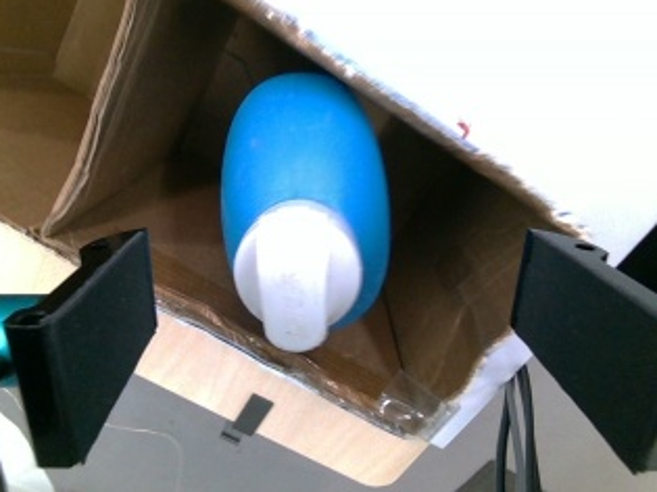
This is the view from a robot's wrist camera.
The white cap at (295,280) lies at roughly 10.8 centimeters from the camera.
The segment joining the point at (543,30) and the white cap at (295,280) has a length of 25.2 centimeters.
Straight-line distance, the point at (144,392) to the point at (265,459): 36.7 centimeters.
